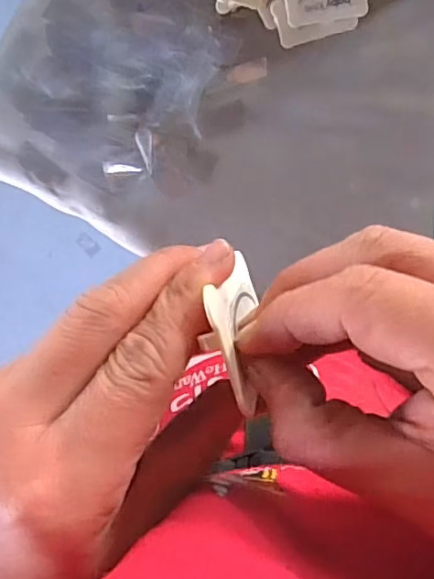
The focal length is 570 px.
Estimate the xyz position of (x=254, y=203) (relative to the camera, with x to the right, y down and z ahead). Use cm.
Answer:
(3.6, -8.2, 54.1)

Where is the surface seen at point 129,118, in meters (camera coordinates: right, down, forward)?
(-0.082, -0.161, 0.538)

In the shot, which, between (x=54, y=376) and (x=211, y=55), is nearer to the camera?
(x=54, y=376)

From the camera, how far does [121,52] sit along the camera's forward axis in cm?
53.7

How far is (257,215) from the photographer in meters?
0.54

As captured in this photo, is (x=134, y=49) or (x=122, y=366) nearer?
(x=122, y=366)

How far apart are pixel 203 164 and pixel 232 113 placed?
55 mm

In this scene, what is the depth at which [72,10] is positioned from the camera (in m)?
0.54

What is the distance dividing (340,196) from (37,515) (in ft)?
1.45

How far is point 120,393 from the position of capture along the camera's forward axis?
0.16 m

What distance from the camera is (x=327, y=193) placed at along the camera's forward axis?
53.5 cm

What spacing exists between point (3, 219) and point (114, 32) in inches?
42.03

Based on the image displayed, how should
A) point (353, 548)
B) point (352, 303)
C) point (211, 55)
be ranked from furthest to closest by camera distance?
1. point (211, 55)
2. point (353, 548)
3. point (352, 303)

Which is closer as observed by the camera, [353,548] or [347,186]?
[353,548]

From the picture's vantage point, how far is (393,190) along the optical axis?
1.696 feet

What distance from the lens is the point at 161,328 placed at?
0.546 feet

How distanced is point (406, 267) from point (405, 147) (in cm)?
39.7

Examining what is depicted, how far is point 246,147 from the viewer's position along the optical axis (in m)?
0.54

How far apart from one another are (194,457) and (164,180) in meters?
0.39

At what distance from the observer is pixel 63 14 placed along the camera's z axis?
0.55m

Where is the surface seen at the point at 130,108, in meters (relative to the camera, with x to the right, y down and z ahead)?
(-0.081, -0.171, 0.538)

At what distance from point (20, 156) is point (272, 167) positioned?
0.24m

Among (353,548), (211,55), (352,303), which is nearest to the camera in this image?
(352,303)
